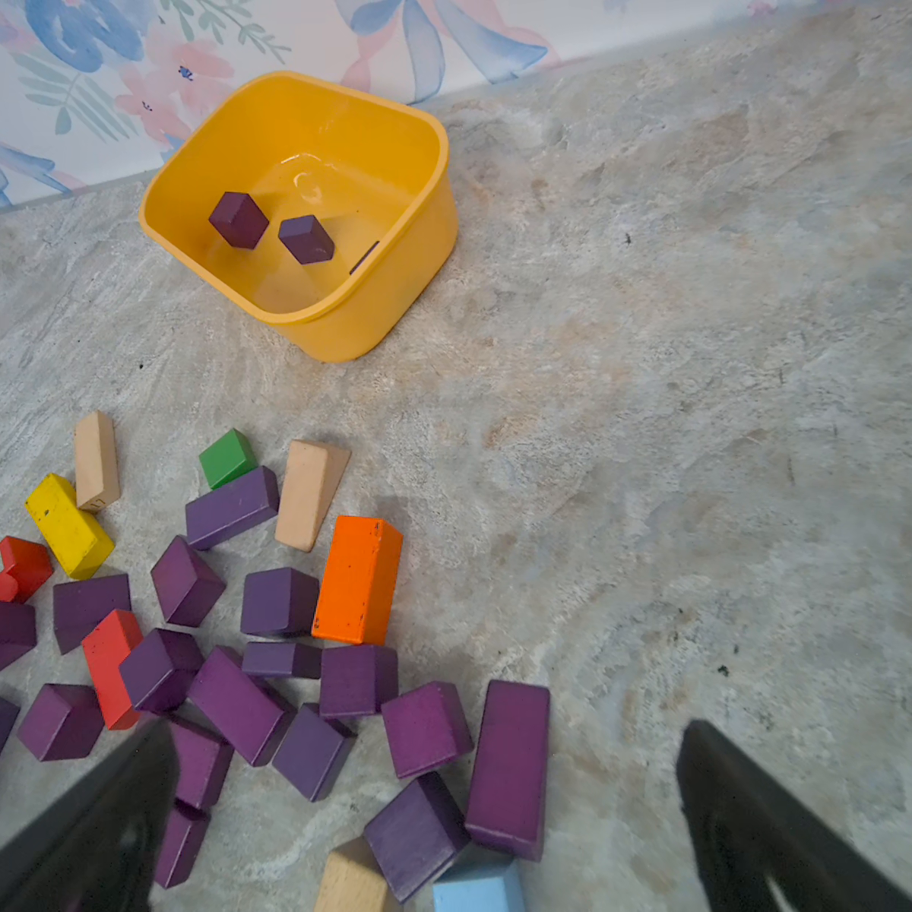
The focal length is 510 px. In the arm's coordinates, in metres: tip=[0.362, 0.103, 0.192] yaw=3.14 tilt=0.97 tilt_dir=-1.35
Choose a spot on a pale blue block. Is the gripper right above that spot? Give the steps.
Pale blue block: pixel (494, 881)
Where the gripper would land: (556, 742)
Error right in the picture ≈ -0.027 m
Error up in the picture ≈ -0.047 m
Picture right, in the arm's axes = (cos(yaw), sin(yaw)) = (cos(3.14), sin(3.14)) = (-1.000, 0.002)
Picture up, in the arm's axes = (-sin(yaw), cos(yaw)) = (-0.002, -1.000)
Move = error right × picture right + error up × picture up = -0.027 × (-1.000, 0.002) + (-0.047) × (-0.002, -1.000) = (0.027, 0.047) m
New position = tip + move = (0.362, 0.103) + (0.027, 0.047) = (0.389, 0.150) m
Length of the move = √(0.027² + 0.047²) = 0.054 m
Lined up (within 0.02 m)? 0.054 ≥ 0.02, so no
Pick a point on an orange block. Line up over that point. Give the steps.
Orange block: pixel (357, 590)
Where the gripper would land: (556, 742)
Error right in the picture ≈ -0.096 m
Error up in the picture ≈ 0.068 m
Picture right, in the arm's axes = (cos(yaw), sin(yaw)) = (cos(3.14), sin(3.14)) = (-1.000, 0.002)
Picture up, in the arm's axes = (-sin(yaw), cos(yaw)) = (-0.002, -1.000)
Move = error right × picture right + error up × picture up = -0.096 × (-1.000, 0.002) + 0.068 × (-0.002, -1.000) = (0.096, -0.068) m
New position = tip + move = (0.362, 0.103) + (0.096, -0.068) = (0.458, 0.035) m
Length of the move = √(0.096² + (-0.068)²) = 0.118 m
Lined up before moving (within 0.02 m)? 0.118 ≥ 0.02, so no
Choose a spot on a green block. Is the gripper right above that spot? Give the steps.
Green block: pixel (225, 460)
Where the gripper would land: (556, 742)
Error right in the picture ≈ -0.210 m
Error up in the picture ≈ 0.162 m
Picture right, in the arm's axes = (cos(yaw), sin(yaw)) = (cos(3.14), sin(3.14)) = (-1.000, 0.002)
Picture up, in the arm's axes = (-sin(yaw), cos(yaw)) = (-0.002, -1.000)
Move = error right × picture right + error up × picture up = -0.210 × (-1.000, 0.002) + 0.162 × (-0.002, -1.000) = (0.210, -0.162) m
New position = tip + move = (0.362, 0.103) + (0.210, -0.162) = (0.572, -0.059) m
Length of the move = √(0.210² + (-0.162)²) = 0.265 m
Lined up (within 0.02 m)? 0.265 ≥ 0.02, so no
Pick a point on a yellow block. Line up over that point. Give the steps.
Yellow block: pixel (73, 533)
Where the gripper would land: (556, 742)
Error right in the picture ≈ -0.340 m
Error up in the picture ≈ 0.126 m
Picture right, in the arm's axes = (cos(yaw), sin(yaw)) = (cos(3.14), sin(3.14)) = (-1.000, 0.002)
Picture up, in the arm's axes = (-sin(yaw), cos(yaw)) = (-0.002, -1.000)
Move = error right × picture right + error up × picture up = -0.340 × (-1.000, 0.002) + 0.126 × (-0.002, -1.000) = (0.340, -0.127) m
New position = tip + move = (0.362, 0.103) + (0.340, -0.127) = (0.702, -0.024) m
Length of the move = √(0.340² + (-0.127)²) = 0.363 m
Lined up before moving (within 0.02 m)? 0.363 ≥ 0.02, so no
